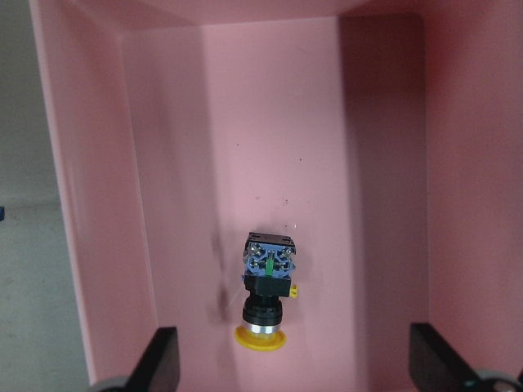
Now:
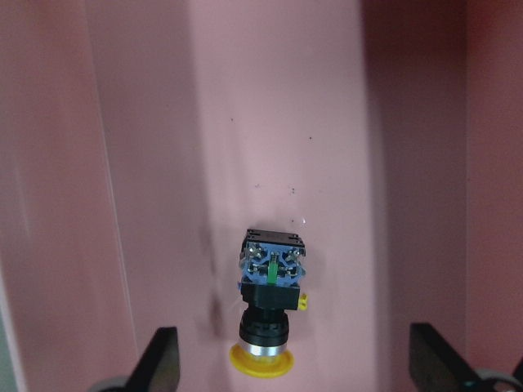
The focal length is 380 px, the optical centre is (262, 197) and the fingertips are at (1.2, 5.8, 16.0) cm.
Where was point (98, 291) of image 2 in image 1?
[132, 282]
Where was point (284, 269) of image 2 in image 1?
[279, 264]
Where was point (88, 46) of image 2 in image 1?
[125, 87]
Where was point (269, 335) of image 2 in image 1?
[266, 316]
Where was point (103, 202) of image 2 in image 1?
[134, 209]
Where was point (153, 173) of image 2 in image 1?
[174, 187]
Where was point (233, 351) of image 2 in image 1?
[237, 331]
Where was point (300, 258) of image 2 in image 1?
[291, 255]
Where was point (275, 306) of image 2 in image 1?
[271, 293]
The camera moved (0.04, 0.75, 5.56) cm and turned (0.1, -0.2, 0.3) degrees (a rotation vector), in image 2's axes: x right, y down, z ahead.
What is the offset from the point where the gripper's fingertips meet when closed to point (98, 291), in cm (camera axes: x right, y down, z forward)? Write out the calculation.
In image 1: (132, 282)
Lens distortion: small
With the camera's turn undone = (132, 282) rotated by (-0.1, 0.2, -0.3) degrees = (134, 283)
Disparity in x = 134 - 98 = 36 px
Pixels from centre = 134 - 262 = -128 px
Depth = (focal length * move right - pixels from centre * move ahead) / disparity = (380 * 0.04 - (-128) * 5.56) / 36 = (15.2 - (-711.68)) / 36 = 726.88 / 36 = 20.2 cm
Right of the camera = (x - centre x) * depth / focal length = (98 - 262) * 20.2 / 380 = -8.7 cm
Down from the camera = (y - centre y) * depth / focal length = (291 - 197) * 20.2 / 380 = 5.0 cm
From the fingertips = (right, down, depth) - fingertips = (-8.7, 5.0, 20.2) - (1.2, 5.8, 16.0) = (-9.9, -0.8, 4.2) cm
Is that point where the fingertips would close? no
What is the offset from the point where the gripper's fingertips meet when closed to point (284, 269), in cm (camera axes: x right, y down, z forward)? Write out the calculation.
In image 1: (279, 264)
Lens distortion: small
With the camera's turn undone = (279, 264) rotated by (-0.1, 0.2, -0.3) degrees = (281, 265)
Disparity in y = 265 - 269 = -4 px, too small to triangulate
Depth ≈ 20.7 cm
Right of the camera = (x - centre x) * depth / focal length = (284 - 262) * 20.7 / 380 = 1.2 cm
Down from the camera = (y - centre y) * depth / focal length = (269 - 197) * 20.7 / 380 = 3.9 cm
From the fingertips = (right, down, depth) - fingertips = (1.2, 3.9, 20.7) - (1.2, 5.8, 16.0) = (0.0, -1.9, 4.7) cm
Is that point where the fingertips would close? no
